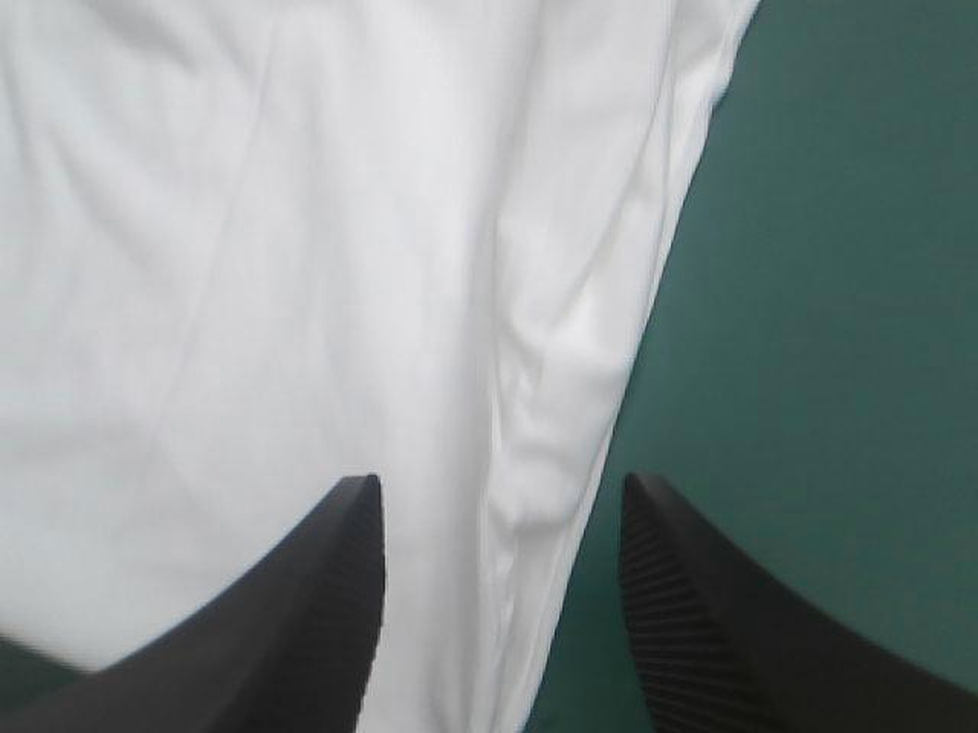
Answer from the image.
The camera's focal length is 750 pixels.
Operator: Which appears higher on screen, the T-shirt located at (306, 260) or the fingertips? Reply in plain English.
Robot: The T-shirt located at (306, 260) is higher in the image.
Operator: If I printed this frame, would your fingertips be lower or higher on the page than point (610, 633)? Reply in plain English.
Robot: In the frame, the fingertips appear higher than point (610, 633).
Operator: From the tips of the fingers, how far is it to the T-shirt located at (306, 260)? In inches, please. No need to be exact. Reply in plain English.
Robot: Looks like 8 in.
